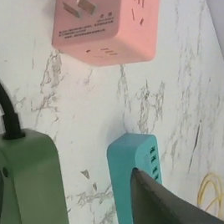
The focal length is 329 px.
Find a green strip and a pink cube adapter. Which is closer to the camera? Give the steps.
Green strip: at (39, 221), depth: about 16.7 cm
Pink cube adapter: at (106, 10), depth: about 22.2 cm
Compare the depths: 16.7 < 22.2
Closer to the camera: green strip
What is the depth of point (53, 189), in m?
0.172
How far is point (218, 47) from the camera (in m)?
0.603
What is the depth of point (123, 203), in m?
0.330
